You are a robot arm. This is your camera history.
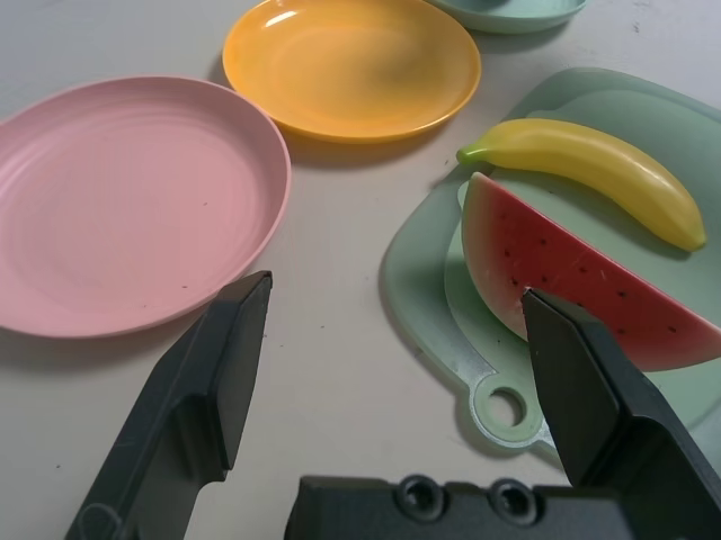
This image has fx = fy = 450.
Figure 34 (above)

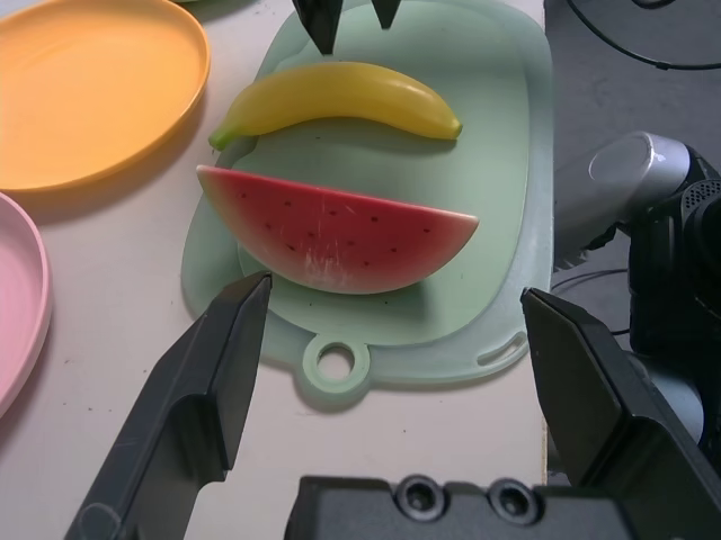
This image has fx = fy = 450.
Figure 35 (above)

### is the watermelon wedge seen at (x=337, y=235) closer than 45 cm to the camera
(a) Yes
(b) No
a

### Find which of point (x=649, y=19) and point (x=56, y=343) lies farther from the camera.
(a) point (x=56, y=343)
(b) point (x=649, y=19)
b

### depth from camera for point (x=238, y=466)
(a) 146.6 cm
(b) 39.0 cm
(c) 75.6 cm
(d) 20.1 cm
d

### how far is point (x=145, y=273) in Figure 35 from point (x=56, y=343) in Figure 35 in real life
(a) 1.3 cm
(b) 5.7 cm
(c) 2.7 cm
b

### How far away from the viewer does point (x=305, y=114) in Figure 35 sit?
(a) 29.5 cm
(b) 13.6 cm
a

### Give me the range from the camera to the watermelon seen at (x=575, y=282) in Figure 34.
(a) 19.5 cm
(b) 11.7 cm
a

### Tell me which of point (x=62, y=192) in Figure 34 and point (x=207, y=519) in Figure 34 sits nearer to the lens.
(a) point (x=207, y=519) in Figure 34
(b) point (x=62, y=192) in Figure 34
a

